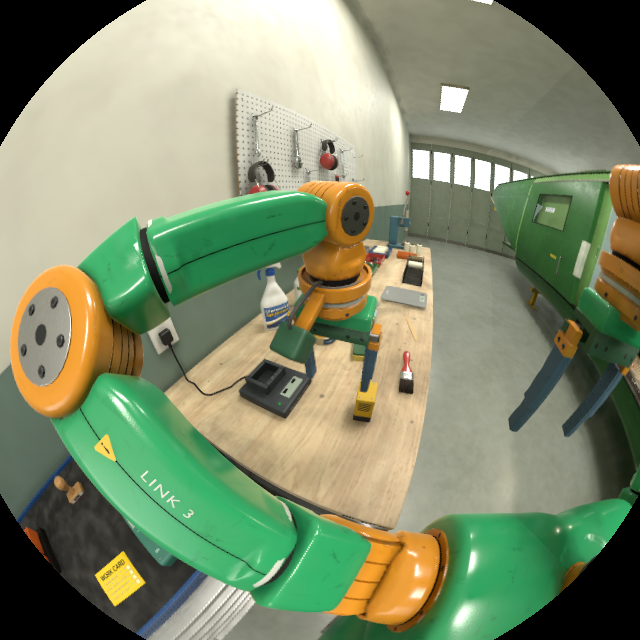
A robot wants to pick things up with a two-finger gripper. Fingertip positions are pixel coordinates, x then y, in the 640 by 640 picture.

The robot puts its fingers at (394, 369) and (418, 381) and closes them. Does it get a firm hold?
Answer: Yes

